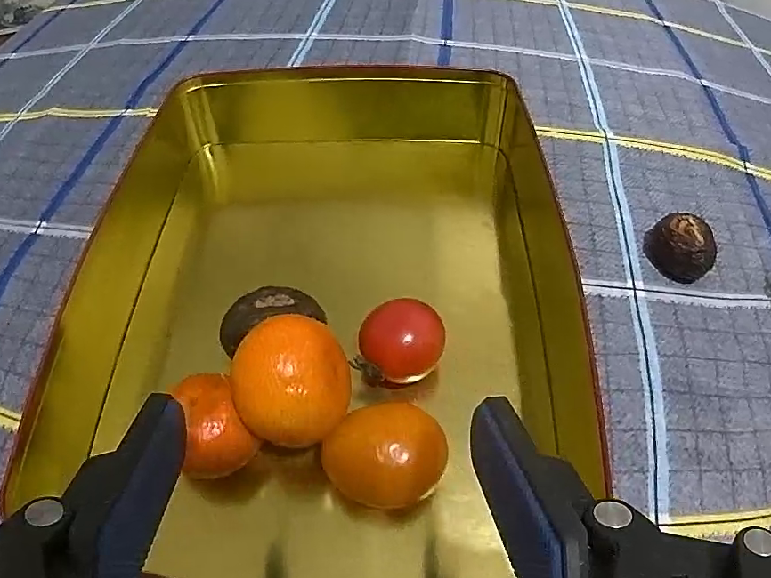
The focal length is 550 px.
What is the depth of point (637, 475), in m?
0.169
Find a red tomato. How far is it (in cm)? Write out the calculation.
Pixel: (400, 339)
Opposite edges: (358, 341), (444, 341)
Size in pixels = 444 - 358 = 86 px
Physical size ~ 3.1 cm
Distance from the camera = focal length * physical size / size in pixels = 550 * 3.1 / 86 = 19.8 cm
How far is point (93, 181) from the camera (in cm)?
30.5
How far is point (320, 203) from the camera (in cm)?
27.3
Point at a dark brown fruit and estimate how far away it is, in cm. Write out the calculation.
Pixel: (296, 298)
Opposite edges: (219, 333), (312, 298)
Size in pixels = sqrt((312 - 219)**2 + (333 - 298)**2) = 99 px
Physical size ~ 3.8 cm
Distance from the camera = focal length * physical size / size in pixels = 550 * 3.8 / 99 = 21.1 cm
